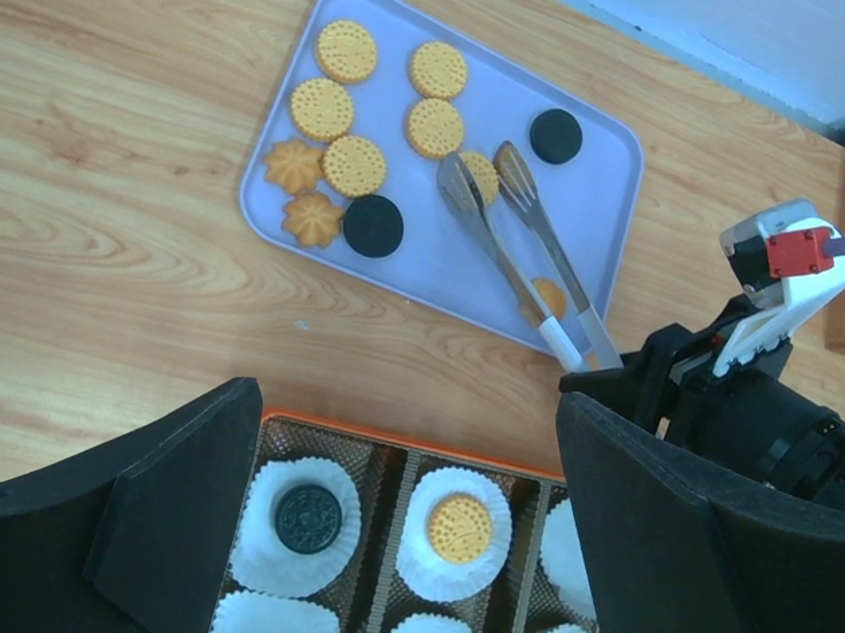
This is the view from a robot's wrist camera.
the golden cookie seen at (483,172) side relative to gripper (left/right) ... Right.
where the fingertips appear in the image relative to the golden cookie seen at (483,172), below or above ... Below.
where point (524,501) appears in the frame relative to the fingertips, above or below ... Below.
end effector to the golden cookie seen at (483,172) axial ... 31 centimetres.
